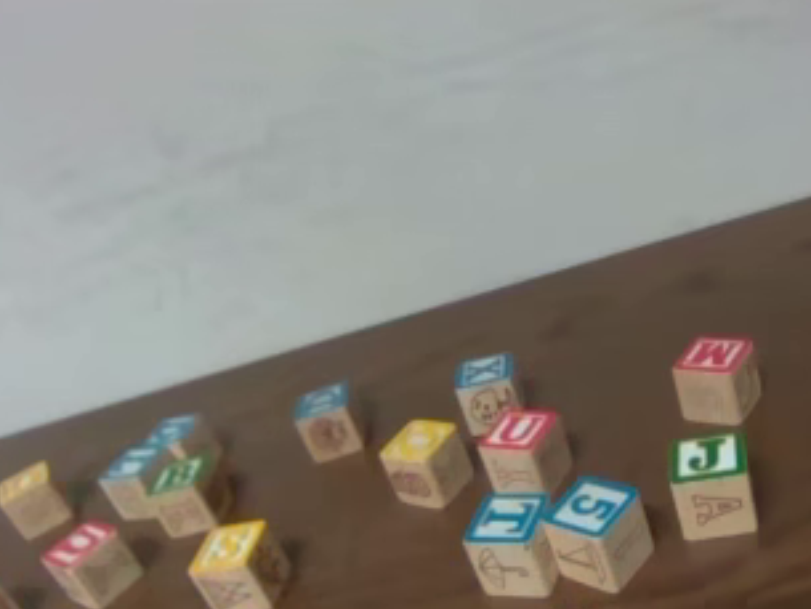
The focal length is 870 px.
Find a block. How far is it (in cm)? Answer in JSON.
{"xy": [596, 522], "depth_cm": 33.0}
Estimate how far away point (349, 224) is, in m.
0.60
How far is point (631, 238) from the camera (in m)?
0.61
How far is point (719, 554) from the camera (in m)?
0.34
